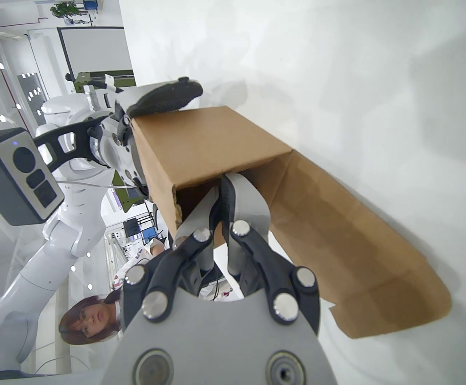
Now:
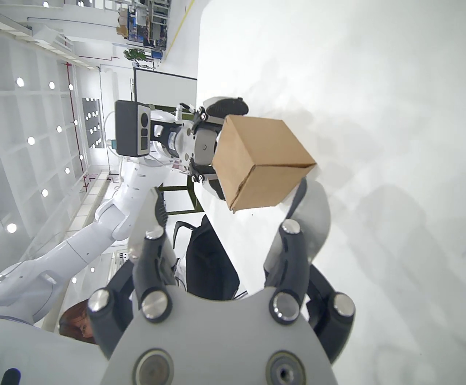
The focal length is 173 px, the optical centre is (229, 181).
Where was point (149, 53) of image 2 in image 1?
[81, 4]
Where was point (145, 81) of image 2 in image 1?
[75, 41]
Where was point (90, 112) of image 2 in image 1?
[31, 91]
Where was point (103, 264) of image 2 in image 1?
[97, 248]
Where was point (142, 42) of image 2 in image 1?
out of view
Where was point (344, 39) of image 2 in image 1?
out of view
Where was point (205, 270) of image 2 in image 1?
hidden
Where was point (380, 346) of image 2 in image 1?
out of view
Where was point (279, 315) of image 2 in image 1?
on the gripper
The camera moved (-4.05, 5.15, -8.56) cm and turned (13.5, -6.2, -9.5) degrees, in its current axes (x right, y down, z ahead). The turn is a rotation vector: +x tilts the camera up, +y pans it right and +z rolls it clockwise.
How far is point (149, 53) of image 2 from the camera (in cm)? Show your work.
Match in image 1: (81, 4)
Lens distortion: too large to triangulate
Estimated depth ≈ 404.0 cm
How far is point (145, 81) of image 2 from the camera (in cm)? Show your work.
Match in image 1: (75, 41)
Lens distortion: too large to triangulate
Estimated depth ≈ 134.7 cm
